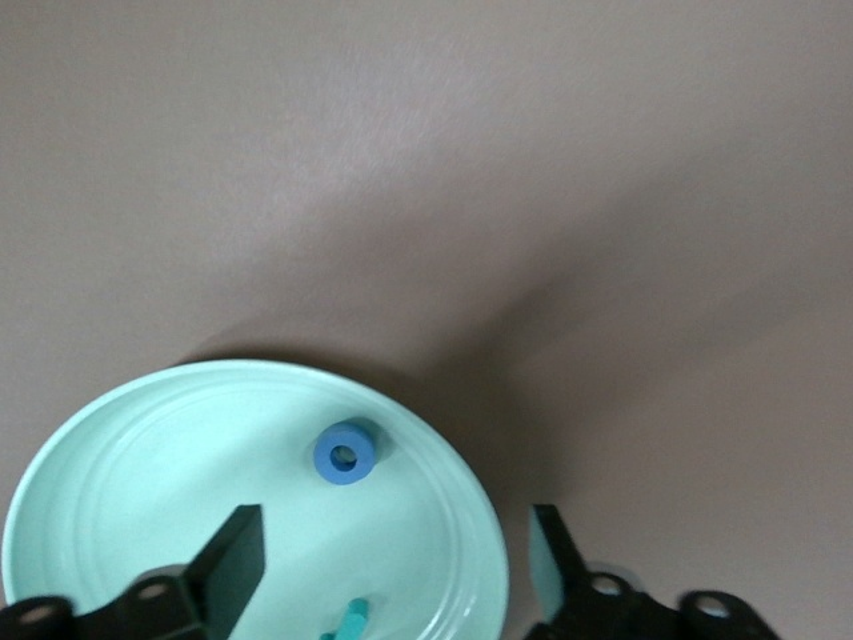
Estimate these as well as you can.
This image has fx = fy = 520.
> Determine the left-right offset of the green plate at [121, 455] from the fingertips. Round it. Say it as you would aloud.
eleven centimetres to the left
> Along the gripper's pointing direction, how far is the fingertip plane from the green plate at [121, 455]? Round it. Say it as you would aloud.
four centimetres
